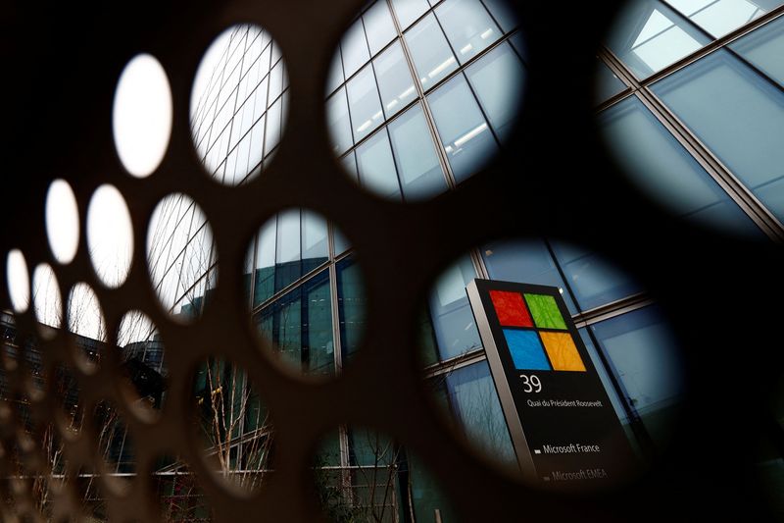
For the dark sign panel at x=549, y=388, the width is 59.8 centimetres.
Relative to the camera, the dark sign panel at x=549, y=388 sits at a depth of 293.0 centimetres.
